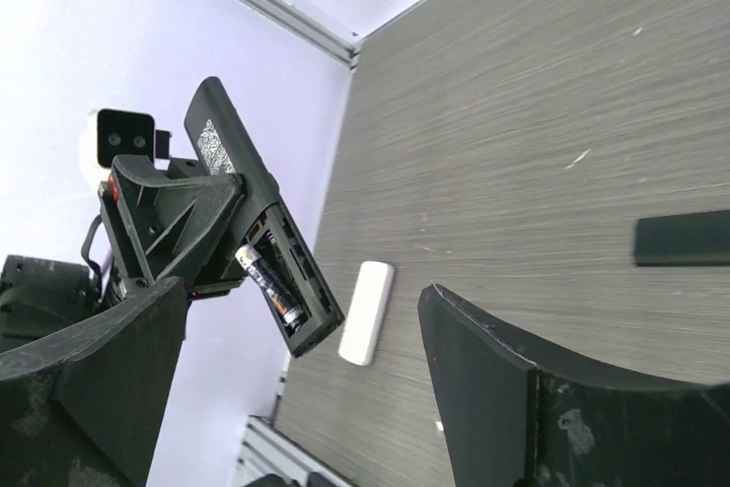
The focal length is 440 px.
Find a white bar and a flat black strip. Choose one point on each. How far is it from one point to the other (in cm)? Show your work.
White bar: at (368, 311), depth ≈ 56.9 cm
Flat black strip: at (686, 236), depth ≈ 31.3 cm
Difference in the image plane ≈ 21.8 cm
Depth difference = 56.9 − 31.3 = 25.6 cm
Straight-line distance = √(difference in the image plane² + depth difference²) = √(21.8² + 25.6²) = 33.6 cm
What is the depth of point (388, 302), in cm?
56.4
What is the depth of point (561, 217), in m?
0.404
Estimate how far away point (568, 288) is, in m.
0.381
